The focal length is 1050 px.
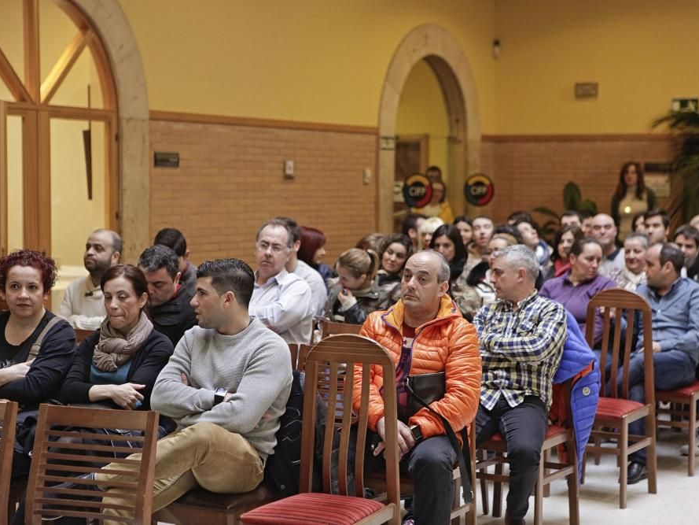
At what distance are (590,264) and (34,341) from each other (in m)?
3.42

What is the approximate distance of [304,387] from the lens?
388cm

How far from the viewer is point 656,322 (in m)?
6.31

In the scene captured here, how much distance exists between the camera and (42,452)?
3.68m

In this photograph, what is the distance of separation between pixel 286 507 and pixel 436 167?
994cm

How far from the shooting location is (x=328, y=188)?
37.2ft

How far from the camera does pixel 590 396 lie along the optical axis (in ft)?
16.3

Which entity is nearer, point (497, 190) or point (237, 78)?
point (237, 78)

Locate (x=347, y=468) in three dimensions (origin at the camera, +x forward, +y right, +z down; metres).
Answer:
(3.92, -0.01, 0.77)

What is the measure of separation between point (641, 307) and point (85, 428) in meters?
2.99

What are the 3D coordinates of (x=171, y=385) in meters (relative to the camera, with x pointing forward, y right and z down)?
(3.93, -0.67, 0.46)

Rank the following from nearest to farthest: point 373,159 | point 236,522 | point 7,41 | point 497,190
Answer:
point 236,522
point 7,41
point 373,159
point 497,190

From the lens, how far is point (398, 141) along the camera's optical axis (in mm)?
14849

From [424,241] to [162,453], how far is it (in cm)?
499

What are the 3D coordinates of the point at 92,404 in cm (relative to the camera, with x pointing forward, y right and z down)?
(427, -105, 58)

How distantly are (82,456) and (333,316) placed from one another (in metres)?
2.77

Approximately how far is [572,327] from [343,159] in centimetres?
686

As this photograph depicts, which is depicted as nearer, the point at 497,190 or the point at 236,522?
the point at 236,522

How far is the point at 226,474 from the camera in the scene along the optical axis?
3.76 metres

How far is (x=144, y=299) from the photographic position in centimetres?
447

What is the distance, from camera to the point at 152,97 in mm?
8959

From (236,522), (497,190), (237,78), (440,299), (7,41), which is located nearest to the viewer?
(236,522)

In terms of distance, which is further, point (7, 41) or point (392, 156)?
point (392, 156)
